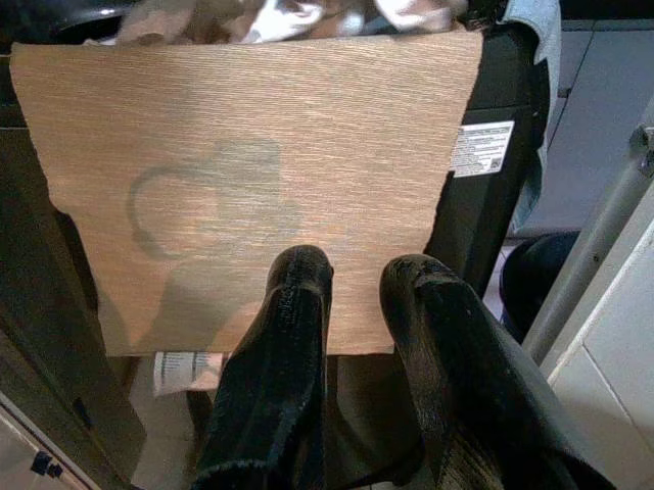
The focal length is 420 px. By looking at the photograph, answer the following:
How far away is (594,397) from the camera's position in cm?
35.9

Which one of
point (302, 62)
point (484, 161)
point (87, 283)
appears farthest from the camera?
point (87, 283)

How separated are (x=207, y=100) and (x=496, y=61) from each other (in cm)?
21.4

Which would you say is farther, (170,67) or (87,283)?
(87,283)

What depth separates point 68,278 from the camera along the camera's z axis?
1.421 feet

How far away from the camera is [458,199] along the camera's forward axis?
374mm

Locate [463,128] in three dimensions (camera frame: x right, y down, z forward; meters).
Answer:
(0.109, -0.088, 0.327)

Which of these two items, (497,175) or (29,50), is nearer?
(29,50)

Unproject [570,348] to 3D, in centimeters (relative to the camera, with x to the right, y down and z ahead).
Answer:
(23.3, 10.6, 39.0)

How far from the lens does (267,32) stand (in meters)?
0.28

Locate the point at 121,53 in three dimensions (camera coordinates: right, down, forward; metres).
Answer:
(-0.145, -0.130, 0.287)

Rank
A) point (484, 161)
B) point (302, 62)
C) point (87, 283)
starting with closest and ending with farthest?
point (302, 62) < point (484, 161) < point (87, 283)

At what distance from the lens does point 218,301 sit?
41.7cm

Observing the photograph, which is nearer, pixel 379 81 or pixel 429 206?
pixel 379 81

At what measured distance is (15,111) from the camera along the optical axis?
312 millimetres

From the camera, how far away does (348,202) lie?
1.140 ft

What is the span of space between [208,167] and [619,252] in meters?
0.34

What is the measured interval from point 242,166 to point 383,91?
12.3 cm

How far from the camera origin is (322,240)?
0.37 metres

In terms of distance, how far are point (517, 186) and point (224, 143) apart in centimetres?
26.7

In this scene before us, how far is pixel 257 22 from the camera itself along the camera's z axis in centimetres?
27.9

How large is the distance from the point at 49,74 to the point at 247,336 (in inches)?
12.80

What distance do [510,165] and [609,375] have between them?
0.643ft
